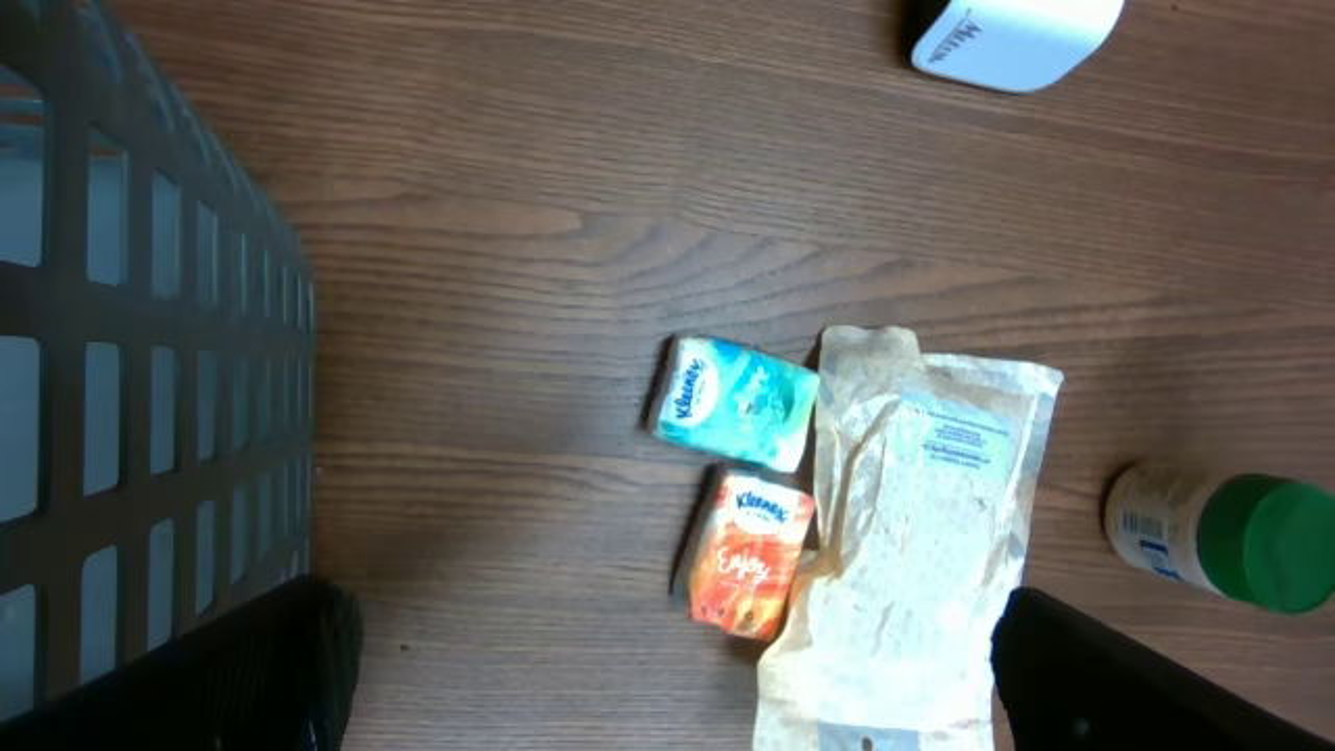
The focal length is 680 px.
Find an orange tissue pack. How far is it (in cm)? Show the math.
Pixel: (743, 549)
Edge pixels: (720, 625), (768, 480)
Size in the image = √((768 − 720)² + (625 − 480)²) = 153 px
True size ≈ 7.5 cm
Depth = focal length × true size / size in the image = 680 × 7.5 / 153 = 33.3 cm
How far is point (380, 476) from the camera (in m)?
0.32
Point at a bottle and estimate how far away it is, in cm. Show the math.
Pixel: (1231, 533)
Edge pixels: (1208, 592), (1237, 474)
Size in the image = √((1237 − 1208)² + (592 − 474)²) = 122 px
True size ≈ 6.2 cm
Depth = focal length × true size / size in the image = 680 × 6.2 / 122 = 34.6 cm
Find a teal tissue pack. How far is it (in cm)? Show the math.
Pixel: (735, 397)
Edge pixels: (659, 381), (808, 420)
Size in the image = √((808 − 659)² + (420 − 381)²) = 154 px
True size ≈ 7.6 cm
Depth = focal length × true size / size in the image = 680 × 7.6 / 154 = 33.6 cm
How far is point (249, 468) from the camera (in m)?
0.20
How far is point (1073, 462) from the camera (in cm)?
40.1
